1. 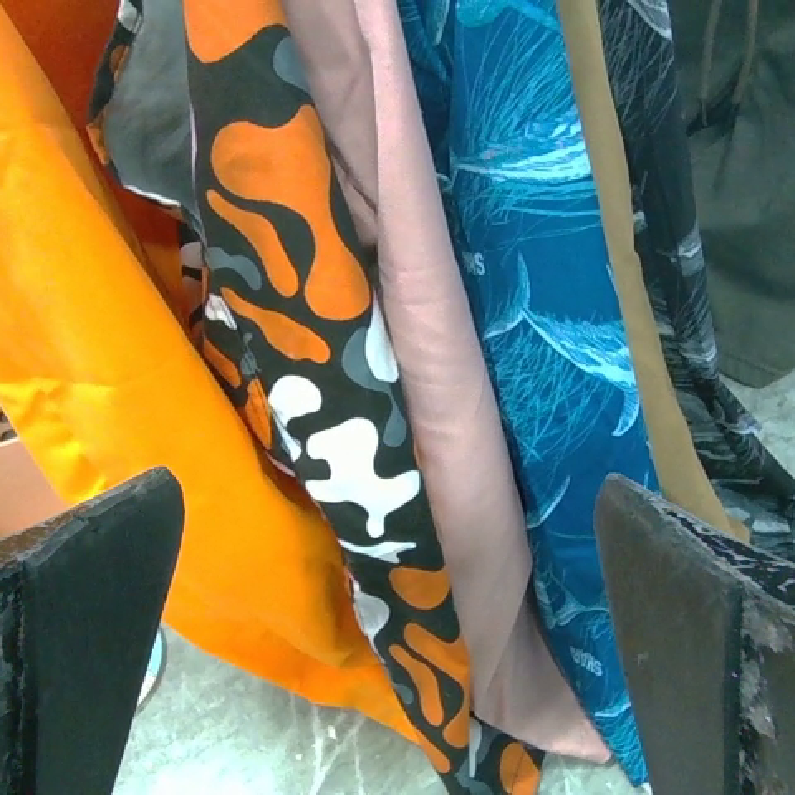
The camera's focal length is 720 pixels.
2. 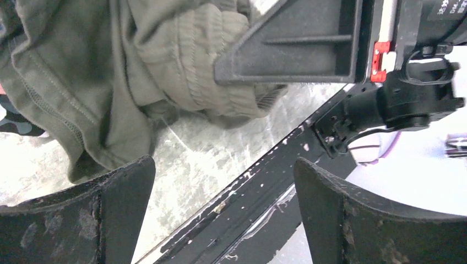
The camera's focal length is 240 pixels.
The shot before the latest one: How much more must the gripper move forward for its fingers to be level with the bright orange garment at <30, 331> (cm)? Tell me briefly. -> 8.3 cm or so.
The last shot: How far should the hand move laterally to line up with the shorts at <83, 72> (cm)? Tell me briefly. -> 12.1 cm left or so.
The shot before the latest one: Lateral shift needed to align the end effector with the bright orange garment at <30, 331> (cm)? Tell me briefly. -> That's 12.1 cm left.
